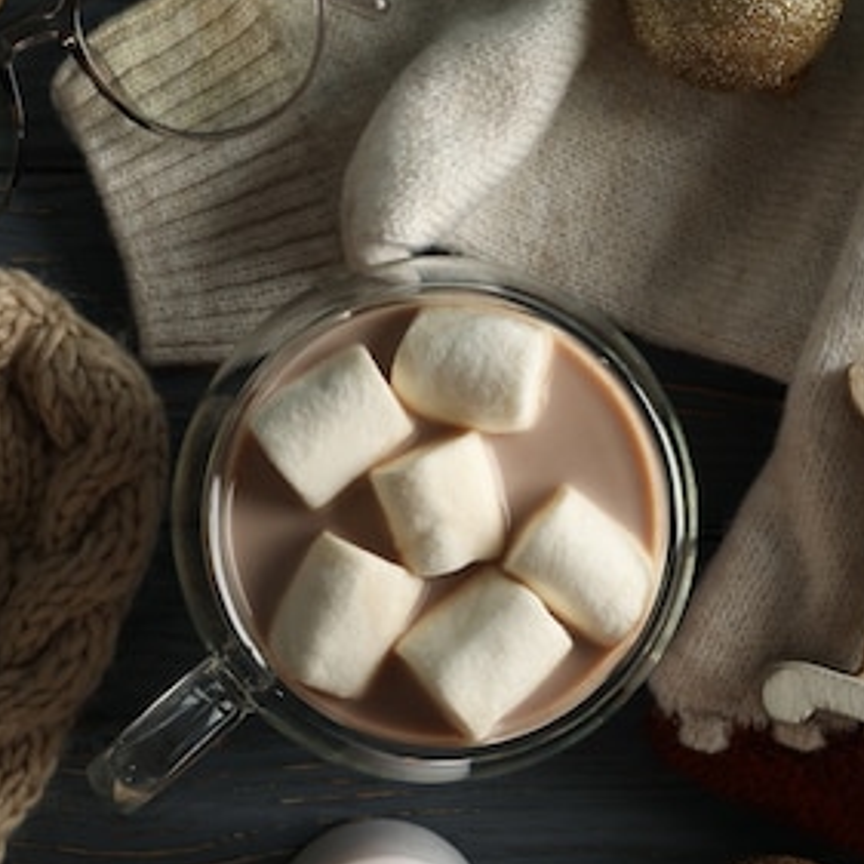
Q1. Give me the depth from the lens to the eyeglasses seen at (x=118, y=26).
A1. approx. 24.2 inches

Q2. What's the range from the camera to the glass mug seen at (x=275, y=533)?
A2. approx. 22.9 inches

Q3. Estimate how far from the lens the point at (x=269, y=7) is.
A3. approx. 24.5 inches

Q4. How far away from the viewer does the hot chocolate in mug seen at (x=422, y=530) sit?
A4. approx. 22.3 inches

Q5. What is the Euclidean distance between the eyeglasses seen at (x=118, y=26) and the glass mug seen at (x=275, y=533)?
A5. approx. 4.7 inches

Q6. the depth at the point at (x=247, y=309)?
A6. approx. 24.6 inches

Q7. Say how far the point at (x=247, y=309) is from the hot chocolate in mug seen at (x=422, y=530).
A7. approx. 3.3 inches

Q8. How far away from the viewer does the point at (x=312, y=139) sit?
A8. approx. 24.7 inches

